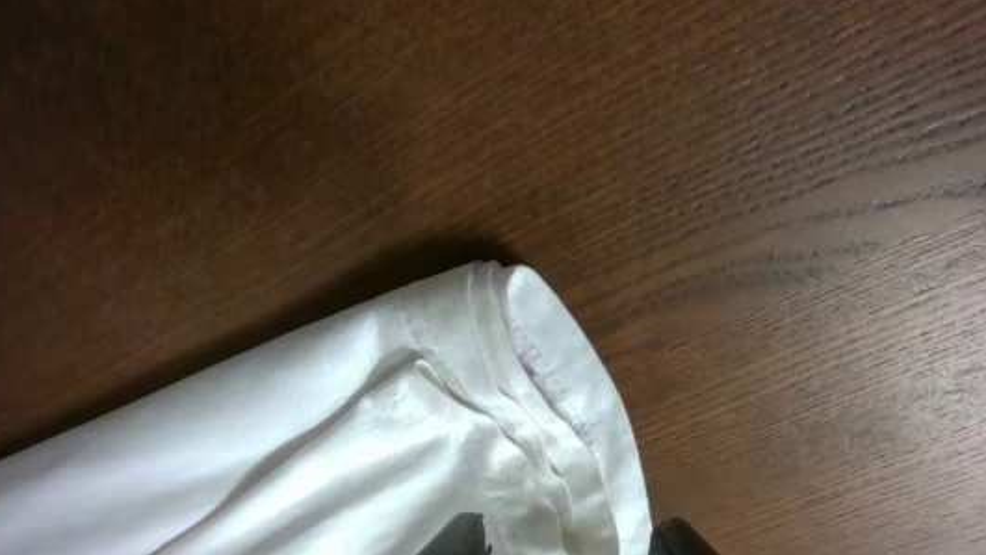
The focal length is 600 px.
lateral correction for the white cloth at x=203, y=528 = left by 11.7 cm
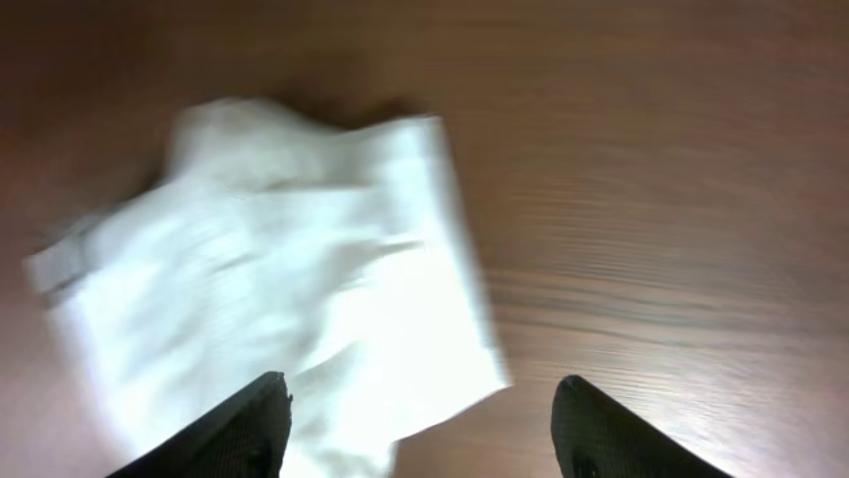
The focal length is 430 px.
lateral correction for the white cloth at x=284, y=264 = left by 7.5 cm
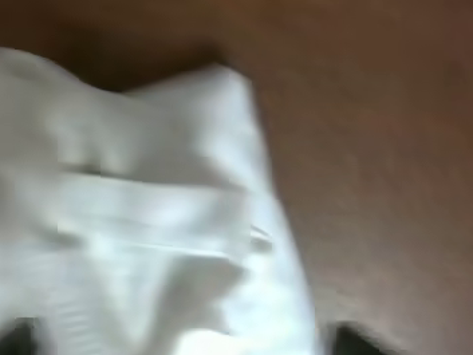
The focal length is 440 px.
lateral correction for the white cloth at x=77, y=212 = left by 3.4 cm
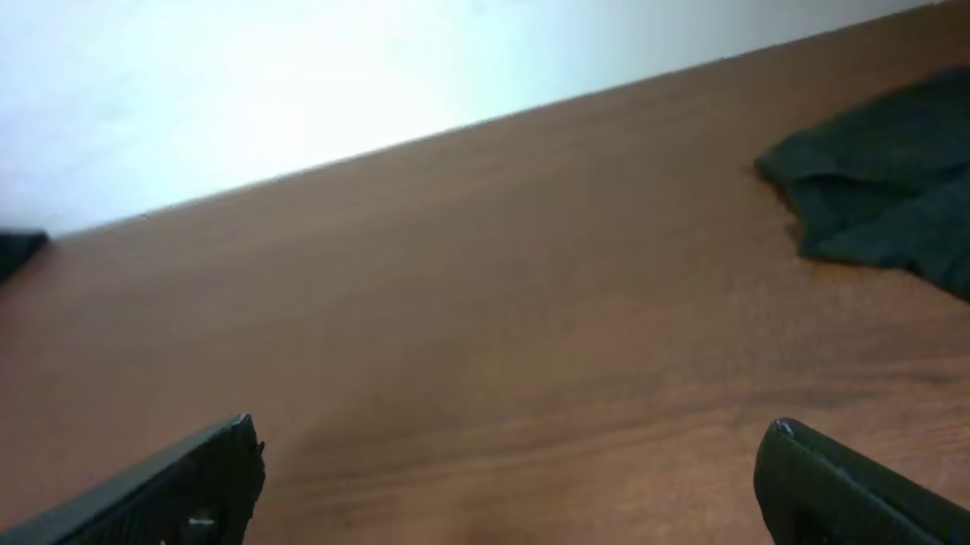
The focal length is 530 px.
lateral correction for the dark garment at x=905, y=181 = right by 25.3 cm
